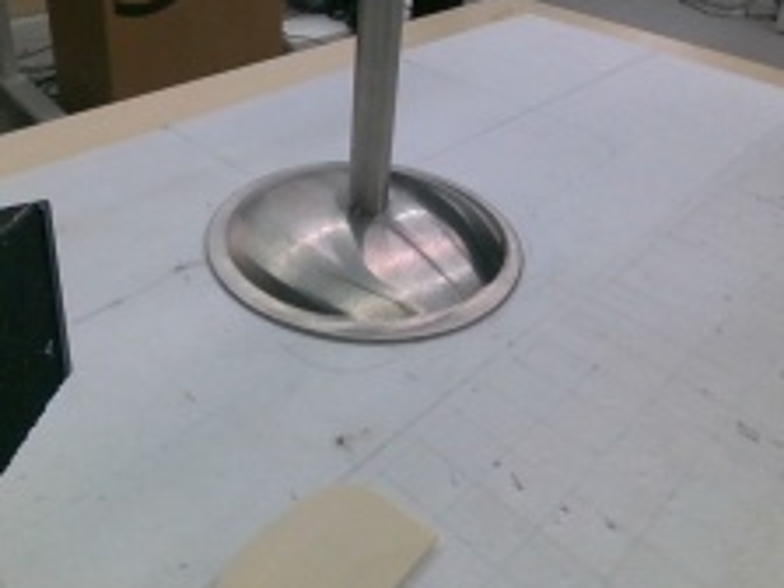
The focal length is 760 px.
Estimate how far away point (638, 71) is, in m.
0.607
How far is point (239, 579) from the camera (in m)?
0.214
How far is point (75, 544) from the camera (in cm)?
22.0
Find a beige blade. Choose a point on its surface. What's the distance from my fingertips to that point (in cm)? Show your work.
Where the fingertips would meet: at (414, 243), depth: about 11.4 cm
Beige blade: at (327, 554), depth: about 22.2 cm
Forward = object depth - fingertip depth = 22.2 - 11.4 = 10.8 cm
Right of the fingertips: about -1.6 cm
Down from the fingertips: about 9.9 cm
Straight-line distance = sqrt(forward^2 + right^2 + down^2) = sqrt(10.8^2 + (-1.6)^2 + 9.9^2) = 14.7 cm
